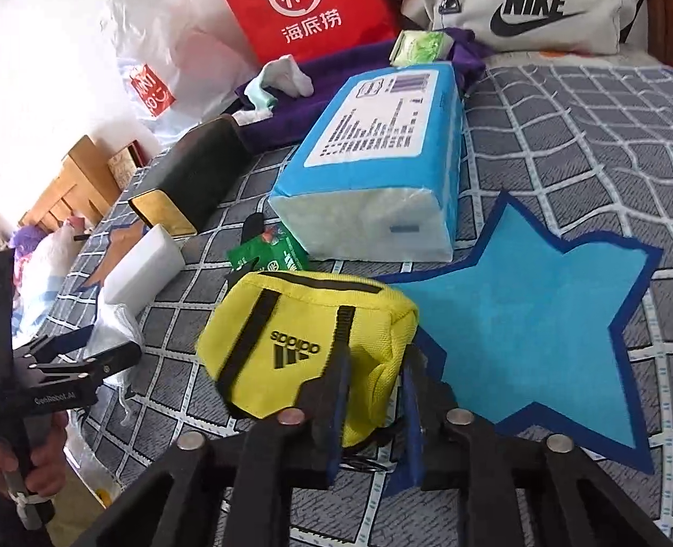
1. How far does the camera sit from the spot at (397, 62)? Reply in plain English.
The distance from the camera to the spot at (397, 62) is 33.8 cm.
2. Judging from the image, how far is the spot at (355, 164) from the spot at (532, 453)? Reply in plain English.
Between the spot at (355, 164) and the spot at (532, 453), the distance is 14.0 cm.
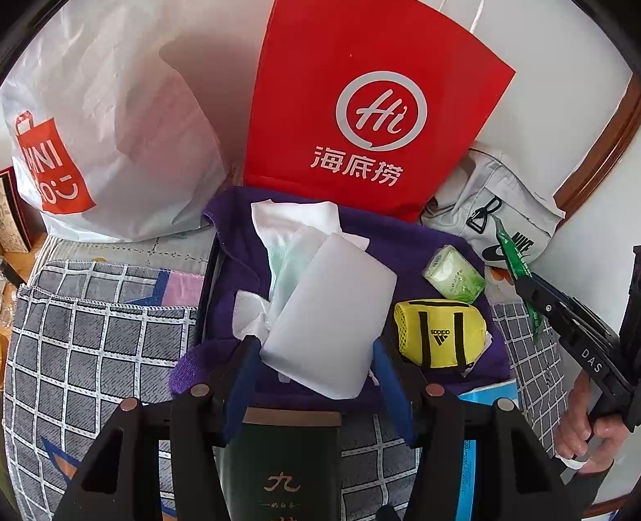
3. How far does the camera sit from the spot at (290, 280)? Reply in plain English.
The distance from the camera to the spot at (290, 280) is 19.7 cm.
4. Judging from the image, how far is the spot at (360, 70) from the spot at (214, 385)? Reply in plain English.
Between the spot at (360, 70) and the spot at (214, 385), the distance is 22.5 cm.
